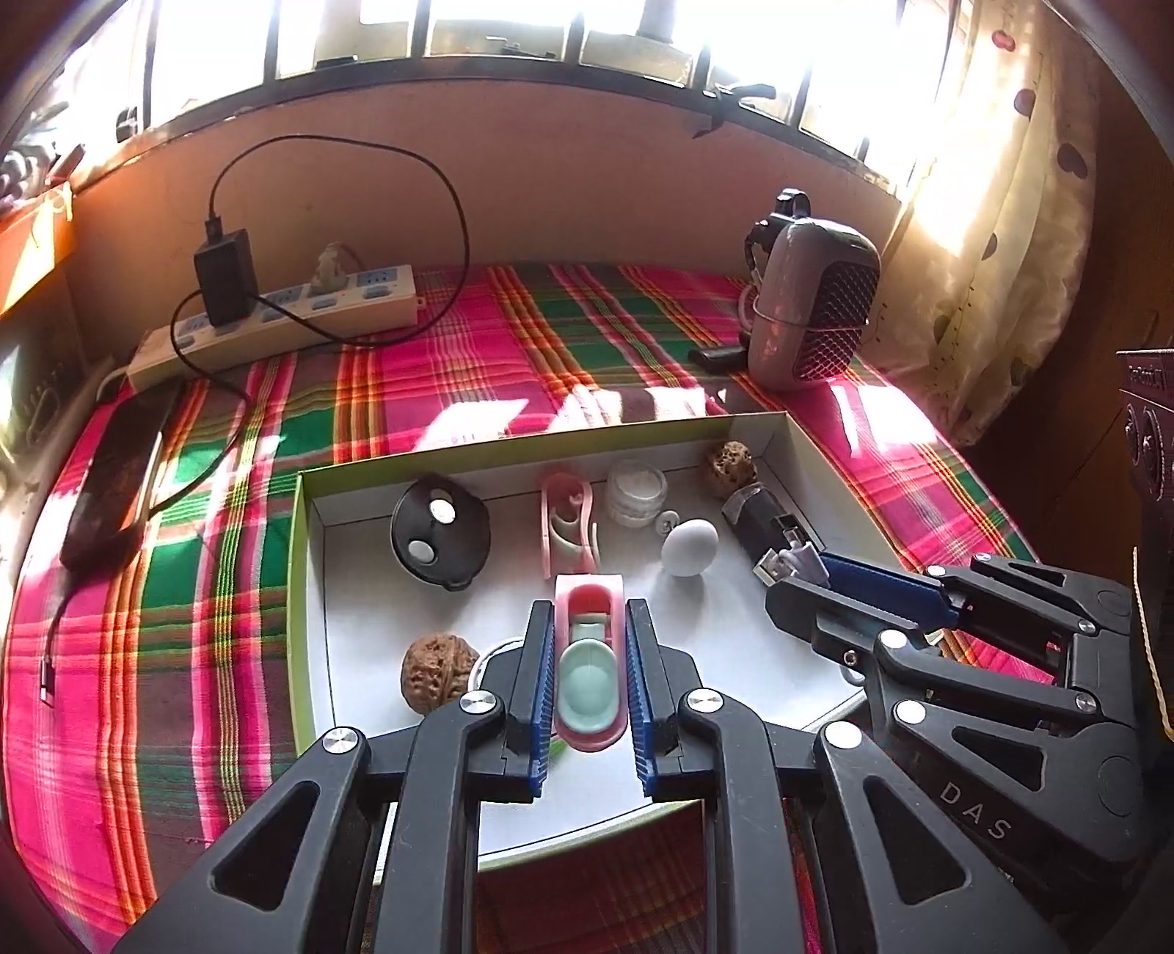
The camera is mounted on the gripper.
A gripper starting at the camera moves straight at a fixed speed. Which of the brown nut at (438, 664) or the power strip takes more time to reach? Answer: The power strip.
If the lens is focused on the brown nut at (438, 664), should I tell the photographer to turn the focus nearer or farther to sharpen the power strip? Answer: Farther.
Would the power strip have to move leftward in the picture to reach its centre? Answer: No.
